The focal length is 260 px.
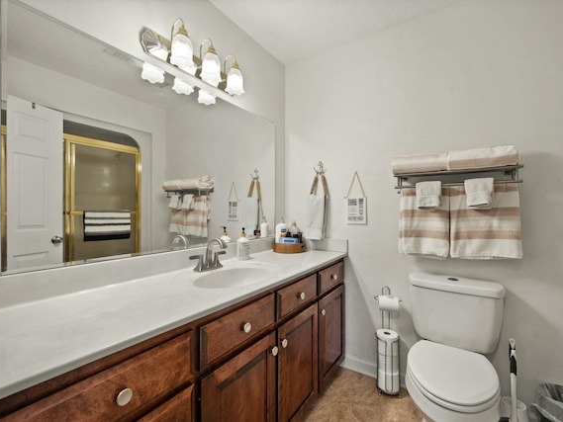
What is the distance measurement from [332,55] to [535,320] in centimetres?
218

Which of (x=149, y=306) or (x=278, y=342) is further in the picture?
(x=278, y=342)

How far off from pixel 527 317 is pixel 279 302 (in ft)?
4.58

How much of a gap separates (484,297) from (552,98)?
3.71 feet

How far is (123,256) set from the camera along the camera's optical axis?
4.00 feet

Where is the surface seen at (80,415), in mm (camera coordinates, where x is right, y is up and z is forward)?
(-454, -464, 597)

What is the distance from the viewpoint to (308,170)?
85.5 inches

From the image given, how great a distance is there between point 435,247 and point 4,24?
214cm

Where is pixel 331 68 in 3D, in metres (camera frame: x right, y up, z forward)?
(0.40, 1.13, 2.07)

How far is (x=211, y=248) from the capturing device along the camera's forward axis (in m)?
1.48

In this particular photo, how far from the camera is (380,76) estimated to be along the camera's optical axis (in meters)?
1.87

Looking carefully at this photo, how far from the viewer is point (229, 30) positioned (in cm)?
180

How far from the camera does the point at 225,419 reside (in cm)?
94

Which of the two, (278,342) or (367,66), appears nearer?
(278,342)

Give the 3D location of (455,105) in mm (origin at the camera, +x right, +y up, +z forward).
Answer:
(1094, 663, 1616)

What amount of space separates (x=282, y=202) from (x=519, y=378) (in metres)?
1.87

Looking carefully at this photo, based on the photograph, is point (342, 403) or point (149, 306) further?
point (342, 403)

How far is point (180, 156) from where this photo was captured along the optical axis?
148cm

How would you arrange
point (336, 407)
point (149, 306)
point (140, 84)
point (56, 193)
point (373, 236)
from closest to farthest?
1. point (149, 306)
2. point (56, 193)
3. point (140, 84)
4. point (336, 407)
5. point (373, 236)

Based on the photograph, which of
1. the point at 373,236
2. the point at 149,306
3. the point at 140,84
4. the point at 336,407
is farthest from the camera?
the point at 373,236

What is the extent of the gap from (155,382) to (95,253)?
683mm

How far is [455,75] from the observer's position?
161 centimetres

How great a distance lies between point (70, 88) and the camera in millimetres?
1084
